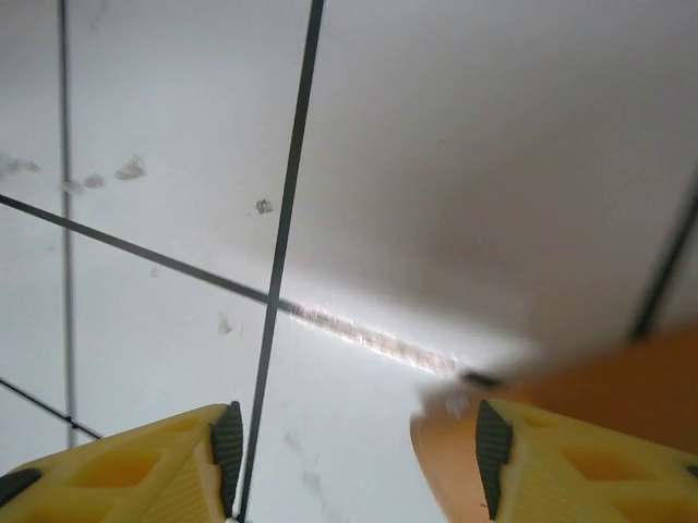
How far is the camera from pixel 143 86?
0.14 m

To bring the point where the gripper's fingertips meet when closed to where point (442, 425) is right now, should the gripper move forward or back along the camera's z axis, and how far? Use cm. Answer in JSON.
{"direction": "forward", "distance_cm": 3.4}

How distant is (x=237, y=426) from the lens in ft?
0.30

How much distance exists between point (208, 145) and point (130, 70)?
40mm

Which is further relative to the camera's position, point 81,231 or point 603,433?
point 81,231

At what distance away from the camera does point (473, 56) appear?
0.10 m

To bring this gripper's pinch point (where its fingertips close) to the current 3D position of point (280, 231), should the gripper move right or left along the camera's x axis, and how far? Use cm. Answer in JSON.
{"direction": "left", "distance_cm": 2.3}

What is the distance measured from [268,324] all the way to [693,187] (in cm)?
12.0

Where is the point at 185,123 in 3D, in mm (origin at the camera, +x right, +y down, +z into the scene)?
(-53, -47, 140)

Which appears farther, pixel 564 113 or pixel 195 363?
pixel 195 363

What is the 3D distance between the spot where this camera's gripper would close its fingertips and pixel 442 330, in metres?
0.04

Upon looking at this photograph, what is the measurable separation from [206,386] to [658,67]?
165mm

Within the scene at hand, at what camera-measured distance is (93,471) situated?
0.217 ft

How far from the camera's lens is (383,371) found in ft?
0.43

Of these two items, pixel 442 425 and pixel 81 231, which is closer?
pixel 442 425

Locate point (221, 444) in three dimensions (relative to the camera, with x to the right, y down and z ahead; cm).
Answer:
(-2.4, 3.4, 8.2)

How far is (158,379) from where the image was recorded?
173 mm

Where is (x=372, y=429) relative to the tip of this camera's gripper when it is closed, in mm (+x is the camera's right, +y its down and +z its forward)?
(6, 18, 46)

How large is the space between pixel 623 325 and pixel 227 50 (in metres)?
0.13

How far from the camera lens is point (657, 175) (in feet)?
0.31

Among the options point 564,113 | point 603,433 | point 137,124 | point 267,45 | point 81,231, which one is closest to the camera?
point 603,433

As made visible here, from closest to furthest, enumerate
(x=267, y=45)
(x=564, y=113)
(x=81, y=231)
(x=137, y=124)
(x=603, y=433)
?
(x=603, y=433), (x=564, y=113), (x=267, y=45), (x=137, y=124), (x=81, y=231)

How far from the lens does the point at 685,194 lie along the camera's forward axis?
0.09 meters

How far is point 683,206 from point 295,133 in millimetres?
98

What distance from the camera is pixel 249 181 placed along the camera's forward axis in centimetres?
13.6

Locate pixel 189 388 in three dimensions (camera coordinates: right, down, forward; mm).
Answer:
(-62, 48, 167)

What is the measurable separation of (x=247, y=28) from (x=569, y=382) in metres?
0.13
